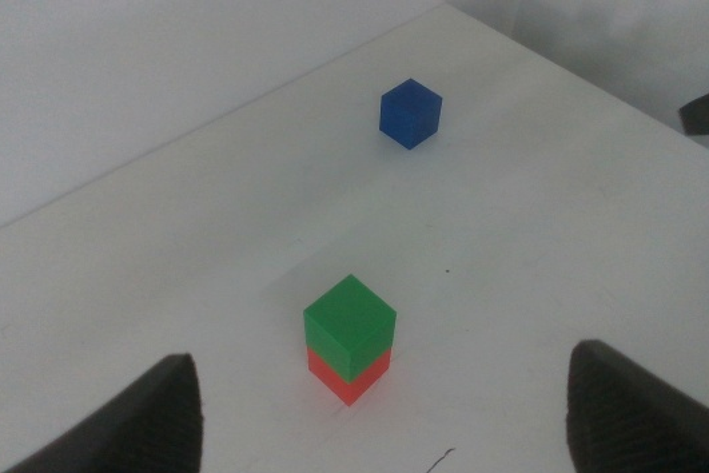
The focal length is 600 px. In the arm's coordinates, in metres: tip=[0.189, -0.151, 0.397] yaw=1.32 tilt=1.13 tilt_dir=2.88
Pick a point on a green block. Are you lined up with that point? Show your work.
Green block: pixel (349, 320)
Going straight down, the gripper lands: below the image
Gap right in the image ≈ -0.016 m
Gap up in the image ≈ 0.197 m
Image right, in the arm's axes = (cos(yaw), sin(yaw)) = (cos(1.32), sin(1.32)) = (0.248, 0.969)
Image up, in the arm's axes = (-sin(yaw), cos(yaw)) = (-0.969, 0.248)
Move = gap right × image right + gap up × image up = -0.016 × (0.248, 0.969) + 0.197 × (-0.969, 0.248) = (-0.195, 0.033) m
Target = tip + move = (0.189, -0.151) + (-0.195, 0.033) = (-0.006, -0.118) m
Length of the move = √((-0.195)² + 0.033²) = 0.198 m
Lined up (within 0.02 m)? 0.198 ≥ 0.02, so no
